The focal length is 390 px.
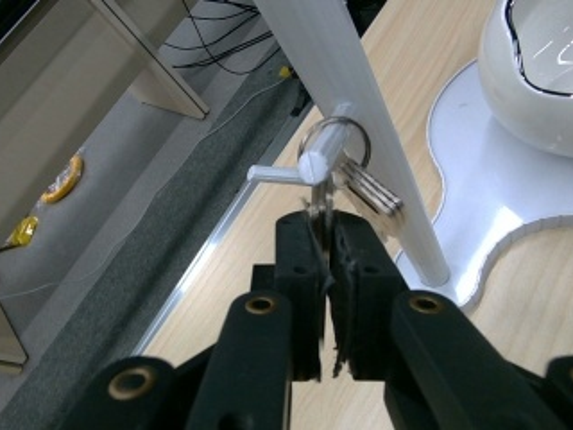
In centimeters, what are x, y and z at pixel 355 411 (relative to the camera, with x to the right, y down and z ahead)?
(4.6, 13.1, 25.8)

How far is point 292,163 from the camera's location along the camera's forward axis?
1.286ft

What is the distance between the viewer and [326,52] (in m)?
0.111

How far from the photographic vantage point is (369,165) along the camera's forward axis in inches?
5.95

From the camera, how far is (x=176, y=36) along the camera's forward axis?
79.94 inches

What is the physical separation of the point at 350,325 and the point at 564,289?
224 mm

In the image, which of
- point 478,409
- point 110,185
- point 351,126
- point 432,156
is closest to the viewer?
point 478,409

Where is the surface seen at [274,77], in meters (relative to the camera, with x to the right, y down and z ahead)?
(-0.048, -0.558, 1.582)

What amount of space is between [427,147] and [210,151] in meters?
1.306

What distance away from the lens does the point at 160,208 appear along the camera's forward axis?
1.526m

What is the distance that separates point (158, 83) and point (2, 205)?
0.728 metres

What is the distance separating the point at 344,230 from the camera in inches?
3.90

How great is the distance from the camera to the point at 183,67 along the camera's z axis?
194.4 centimetres

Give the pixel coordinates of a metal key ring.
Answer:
[337, 140]

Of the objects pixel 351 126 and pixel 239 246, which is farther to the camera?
pixel 239 246

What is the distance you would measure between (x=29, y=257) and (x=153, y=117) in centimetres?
87.1

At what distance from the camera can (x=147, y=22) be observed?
134.4cm

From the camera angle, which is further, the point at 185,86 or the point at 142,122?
the point at 142,122

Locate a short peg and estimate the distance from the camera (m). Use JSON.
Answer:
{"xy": [280, 174], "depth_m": 0.167}
